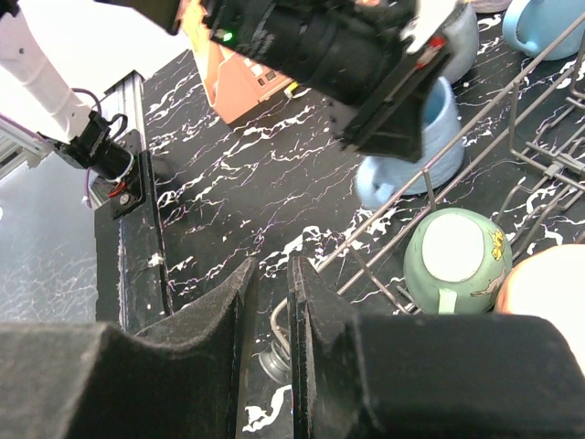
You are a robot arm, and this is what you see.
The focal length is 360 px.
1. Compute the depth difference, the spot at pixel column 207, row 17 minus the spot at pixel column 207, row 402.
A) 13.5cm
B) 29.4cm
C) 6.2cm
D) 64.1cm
A
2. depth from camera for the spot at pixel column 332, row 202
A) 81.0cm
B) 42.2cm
B
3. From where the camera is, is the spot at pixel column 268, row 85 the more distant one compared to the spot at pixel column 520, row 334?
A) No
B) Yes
B
